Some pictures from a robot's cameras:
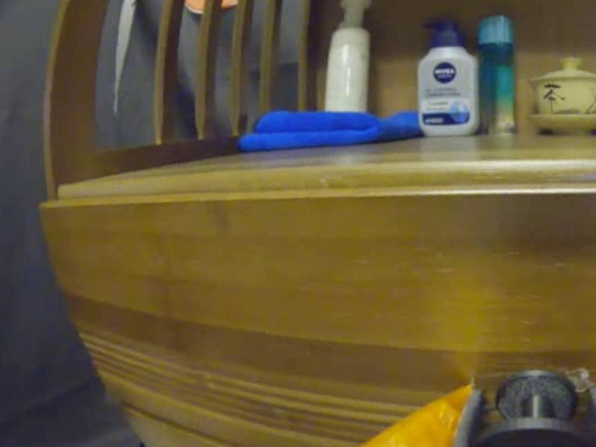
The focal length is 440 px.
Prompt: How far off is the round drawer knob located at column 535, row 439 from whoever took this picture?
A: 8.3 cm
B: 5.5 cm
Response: A

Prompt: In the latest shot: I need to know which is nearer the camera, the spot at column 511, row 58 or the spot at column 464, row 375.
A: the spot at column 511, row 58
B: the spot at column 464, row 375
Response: B

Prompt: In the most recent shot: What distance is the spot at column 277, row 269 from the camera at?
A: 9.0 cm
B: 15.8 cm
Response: B

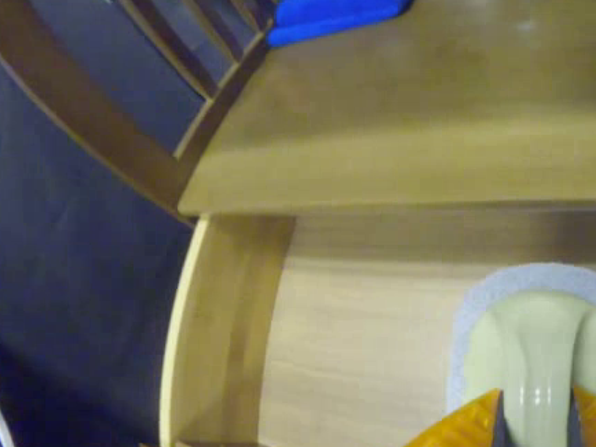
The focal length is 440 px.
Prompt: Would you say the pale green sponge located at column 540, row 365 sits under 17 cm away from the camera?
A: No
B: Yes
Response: B

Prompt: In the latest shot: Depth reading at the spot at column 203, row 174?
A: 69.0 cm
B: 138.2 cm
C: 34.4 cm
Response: C

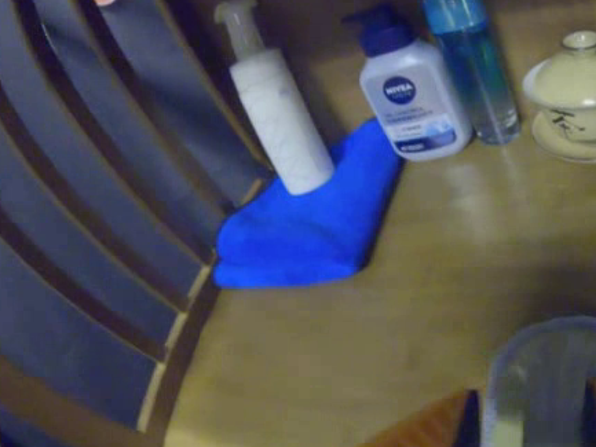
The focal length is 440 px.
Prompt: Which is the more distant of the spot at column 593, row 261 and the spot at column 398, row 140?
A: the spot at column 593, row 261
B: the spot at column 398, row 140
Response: B

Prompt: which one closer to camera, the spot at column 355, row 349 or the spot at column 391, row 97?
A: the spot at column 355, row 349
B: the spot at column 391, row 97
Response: A

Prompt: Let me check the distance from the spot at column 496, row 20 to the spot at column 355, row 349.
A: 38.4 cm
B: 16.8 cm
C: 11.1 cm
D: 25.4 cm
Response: D

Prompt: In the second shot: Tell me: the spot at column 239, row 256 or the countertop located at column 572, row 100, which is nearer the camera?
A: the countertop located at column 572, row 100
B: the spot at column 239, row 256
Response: A

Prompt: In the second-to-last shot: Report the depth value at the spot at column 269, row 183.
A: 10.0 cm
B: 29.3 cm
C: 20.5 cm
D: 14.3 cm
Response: B

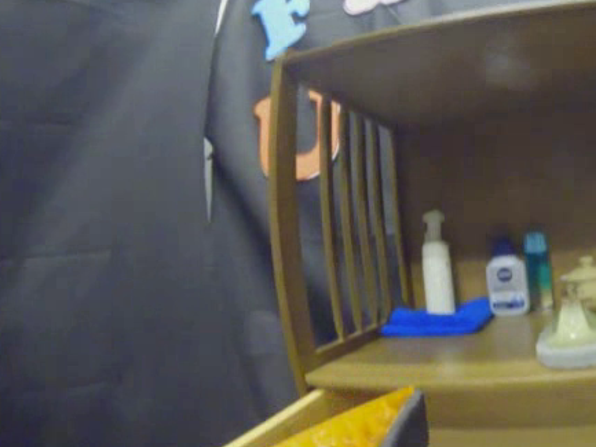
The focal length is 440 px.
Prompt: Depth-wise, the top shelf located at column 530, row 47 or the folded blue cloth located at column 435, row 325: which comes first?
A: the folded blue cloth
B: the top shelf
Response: B

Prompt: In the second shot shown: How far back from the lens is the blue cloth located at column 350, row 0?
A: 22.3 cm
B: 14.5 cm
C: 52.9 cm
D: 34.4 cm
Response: D

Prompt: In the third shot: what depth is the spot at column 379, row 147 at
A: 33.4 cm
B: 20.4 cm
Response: A

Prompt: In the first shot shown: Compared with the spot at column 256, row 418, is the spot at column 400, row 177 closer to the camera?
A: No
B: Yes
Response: B

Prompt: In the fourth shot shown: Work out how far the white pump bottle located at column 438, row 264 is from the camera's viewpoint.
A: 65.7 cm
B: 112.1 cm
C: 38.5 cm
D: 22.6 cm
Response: A

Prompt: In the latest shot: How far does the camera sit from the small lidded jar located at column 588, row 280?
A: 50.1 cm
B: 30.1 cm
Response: A

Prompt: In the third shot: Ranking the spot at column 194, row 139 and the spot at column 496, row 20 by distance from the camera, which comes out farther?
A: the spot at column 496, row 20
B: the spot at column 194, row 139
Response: B

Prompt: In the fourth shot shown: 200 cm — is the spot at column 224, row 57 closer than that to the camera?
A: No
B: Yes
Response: B

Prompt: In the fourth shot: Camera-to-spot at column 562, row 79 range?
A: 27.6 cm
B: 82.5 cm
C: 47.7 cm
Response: C

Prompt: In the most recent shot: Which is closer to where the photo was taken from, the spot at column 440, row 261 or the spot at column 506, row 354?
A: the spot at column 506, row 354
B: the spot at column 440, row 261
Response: A

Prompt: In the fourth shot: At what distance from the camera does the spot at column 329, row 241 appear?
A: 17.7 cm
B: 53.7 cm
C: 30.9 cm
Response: B

